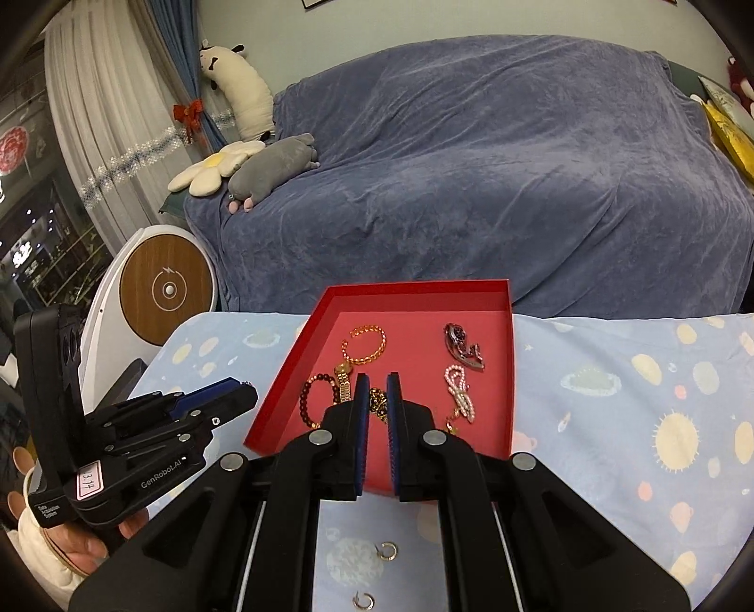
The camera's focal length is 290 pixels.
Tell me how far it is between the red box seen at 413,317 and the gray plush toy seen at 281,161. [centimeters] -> 101.4 centimetres
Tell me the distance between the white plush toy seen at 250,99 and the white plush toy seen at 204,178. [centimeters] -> 72.0 centimetres
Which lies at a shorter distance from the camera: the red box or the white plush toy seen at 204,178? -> The red box
